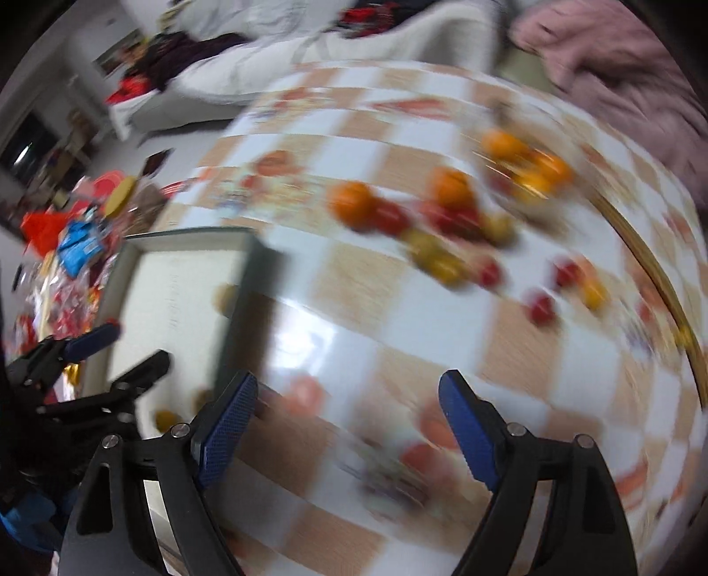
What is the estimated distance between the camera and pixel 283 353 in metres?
0.194

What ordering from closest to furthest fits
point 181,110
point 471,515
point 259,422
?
1. point 471,515
2. point 259,422
3. point 181,110

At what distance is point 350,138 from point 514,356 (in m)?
0.261

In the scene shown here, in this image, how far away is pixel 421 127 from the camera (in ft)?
0.803

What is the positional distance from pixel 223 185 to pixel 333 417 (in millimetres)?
273

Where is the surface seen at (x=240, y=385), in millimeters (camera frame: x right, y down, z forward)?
(-43, 33, 99)

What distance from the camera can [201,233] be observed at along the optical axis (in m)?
0.216

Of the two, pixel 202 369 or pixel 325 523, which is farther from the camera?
pixel 202 369

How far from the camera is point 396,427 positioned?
0.161m

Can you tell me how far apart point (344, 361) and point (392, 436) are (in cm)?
6.1

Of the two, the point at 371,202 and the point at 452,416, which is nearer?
the point at 452,416

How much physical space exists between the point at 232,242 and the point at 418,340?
17.3 centimetres

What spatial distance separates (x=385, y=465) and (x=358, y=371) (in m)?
0.067

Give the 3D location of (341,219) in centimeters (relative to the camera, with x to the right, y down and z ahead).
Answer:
(-0.5, -6.3, 20.2)

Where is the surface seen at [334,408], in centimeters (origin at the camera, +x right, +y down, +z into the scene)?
(-0.9, 7.1, 17.3)

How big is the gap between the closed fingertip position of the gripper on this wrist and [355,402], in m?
0.052

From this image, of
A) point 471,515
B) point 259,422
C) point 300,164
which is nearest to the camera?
point 471,515

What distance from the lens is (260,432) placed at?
0.580ft

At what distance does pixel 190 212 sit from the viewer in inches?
10.73

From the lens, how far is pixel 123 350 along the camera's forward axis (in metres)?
0.224

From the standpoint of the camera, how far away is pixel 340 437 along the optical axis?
0.166m

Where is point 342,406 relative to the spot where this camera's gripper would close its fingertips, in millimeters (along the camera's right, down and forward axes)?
(-5, 33, 43)

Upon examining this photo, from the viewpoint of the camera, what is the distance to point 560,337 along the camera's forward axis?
15.4 centimetres

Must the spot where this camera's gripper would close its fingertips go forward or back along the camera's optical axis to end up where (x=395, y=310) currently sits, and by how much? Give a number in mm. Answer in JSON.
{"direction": "forward", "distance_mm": 58}

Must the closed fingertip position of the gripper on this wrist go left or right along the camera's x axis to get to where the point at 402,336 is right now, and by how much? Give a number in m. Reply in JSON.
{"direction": "right", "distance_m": 0.036}

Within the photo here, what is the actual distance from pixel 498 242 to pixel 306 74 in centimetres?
42.0
